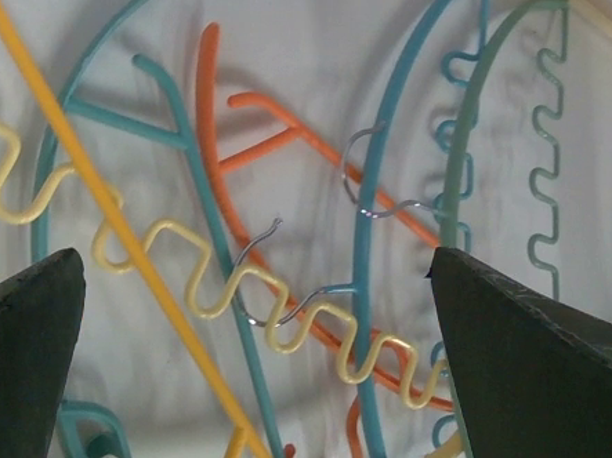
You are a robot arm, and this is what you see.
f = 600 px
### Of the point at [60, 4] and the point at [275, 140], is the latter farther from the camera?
Yes

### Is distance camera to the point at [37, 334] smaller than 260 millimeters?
Yes

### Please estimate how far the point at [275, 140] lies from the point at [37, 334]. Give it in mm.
They're about 213 millimeters apart.

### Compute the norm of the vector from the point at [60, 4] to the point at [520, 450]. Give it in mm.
Close to 241 millimeters.

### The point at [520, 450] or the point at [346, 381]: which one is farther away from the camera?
My answer is the point at [346, 381].

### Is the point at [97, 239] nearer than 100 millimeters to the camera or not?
No

